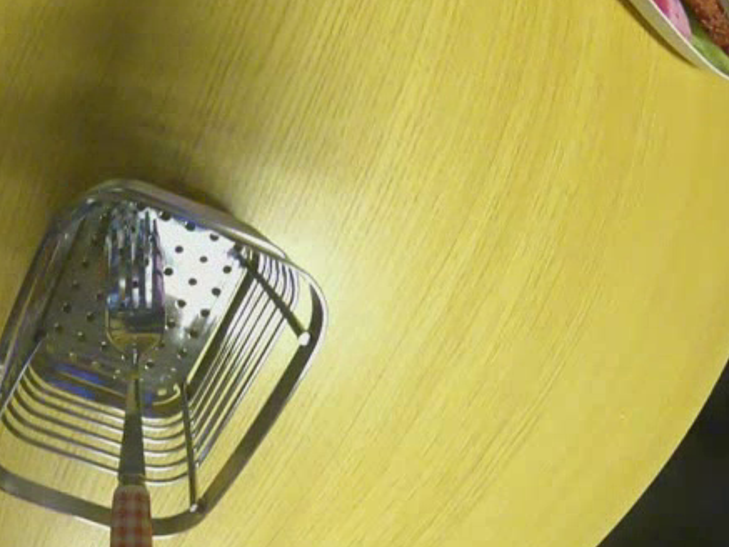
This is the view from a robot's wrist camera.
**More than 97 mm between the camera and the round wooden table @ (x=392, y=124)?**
Yep.

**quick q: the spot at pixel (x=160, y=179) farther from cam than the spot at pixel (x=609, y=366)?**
Nope.

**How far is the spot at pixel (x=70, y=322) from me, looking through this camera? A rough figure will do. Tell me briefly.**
Close to 199 mm.

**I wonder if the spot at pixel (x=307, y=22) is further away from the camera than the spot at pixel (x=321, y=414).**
Nope.

